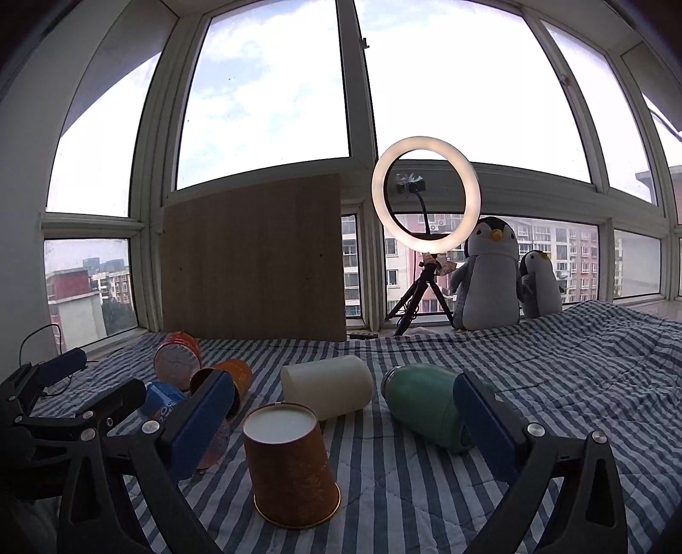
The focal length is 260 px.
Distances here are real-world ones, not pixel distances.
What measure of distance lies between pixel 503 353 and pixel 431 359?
143 millimetres

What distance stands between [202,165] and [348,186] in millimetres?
488

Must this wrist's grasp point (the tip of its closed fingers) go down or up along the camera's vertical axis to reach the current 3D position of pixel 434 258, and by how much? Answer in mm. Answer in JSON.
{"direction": "up", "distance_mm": 117}

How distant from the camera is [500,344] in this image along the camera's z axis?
0.46 m

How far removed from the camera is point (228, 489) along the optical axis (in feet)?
0.55

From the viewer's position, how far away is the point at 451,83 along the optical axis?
59.0cm

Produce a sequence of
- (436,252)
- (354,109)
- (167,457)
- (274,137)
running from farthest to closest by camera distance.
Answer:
(274,137), (354,109), (436,252), (167,457)

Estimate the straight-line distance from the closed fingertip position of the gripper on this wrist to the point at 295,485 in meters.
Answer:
0.09

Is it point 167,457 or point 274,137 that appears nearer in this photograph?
point 167,457

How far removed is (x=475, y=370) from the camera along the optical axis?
0.37m

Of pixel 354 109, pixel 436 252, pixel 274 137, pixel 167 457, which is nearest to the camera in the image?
pixel 167 457

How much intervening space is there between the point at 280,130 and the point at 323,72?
0.25 metres

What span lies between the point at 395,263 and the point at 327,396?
19.54 inches

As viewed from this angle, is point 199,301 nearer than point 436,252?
No

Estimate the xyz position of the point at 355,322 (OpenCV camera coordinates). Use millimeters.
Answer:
(33, 74, 710)

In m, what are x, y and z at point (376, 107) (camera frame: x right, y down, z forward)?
(0.097, -0.552, 0.629)

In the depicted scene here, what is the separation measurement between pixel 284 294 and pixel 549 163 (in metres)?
0.94

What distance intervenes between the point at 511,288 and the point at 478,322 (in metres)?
0.13

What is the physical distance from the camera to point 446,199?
0.59 metres

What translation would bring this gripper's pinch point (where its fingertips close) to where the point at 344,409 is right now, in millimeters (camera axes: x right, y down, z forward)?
(1, 95, 152)

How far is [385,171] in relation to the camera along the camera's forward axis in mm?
542

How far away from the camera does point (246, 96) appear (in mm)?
635

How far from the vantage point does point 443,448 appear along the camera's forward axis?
21.3 cm

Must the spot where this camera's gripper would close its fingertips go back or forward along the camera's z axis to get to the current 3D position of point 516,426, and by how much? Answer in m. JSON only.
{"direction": "back", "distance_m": 0.067}

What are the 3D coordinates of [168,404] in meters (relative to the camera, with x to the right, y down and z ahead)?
(-0.177, 0.111, 0.207)

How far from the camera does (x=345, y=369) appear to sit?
0.29 metres

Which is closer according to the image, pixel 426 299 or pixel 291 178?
pixel 291 178
